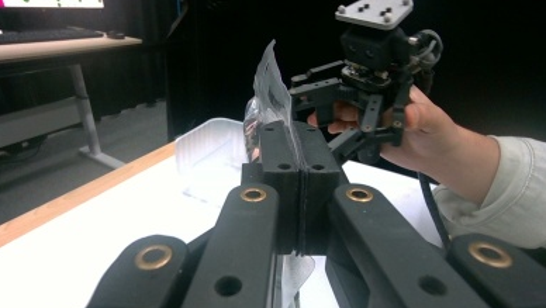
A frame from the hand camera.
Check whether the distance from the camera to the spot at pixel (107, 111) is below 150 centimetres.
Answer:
No.
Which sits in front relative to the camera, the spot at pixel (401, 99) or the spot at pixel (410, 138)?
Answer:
The spot at pixel (401, 99).
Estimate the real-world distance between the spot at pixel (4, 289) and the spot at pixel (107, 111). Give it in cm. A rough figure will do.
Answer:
232 centimetres.
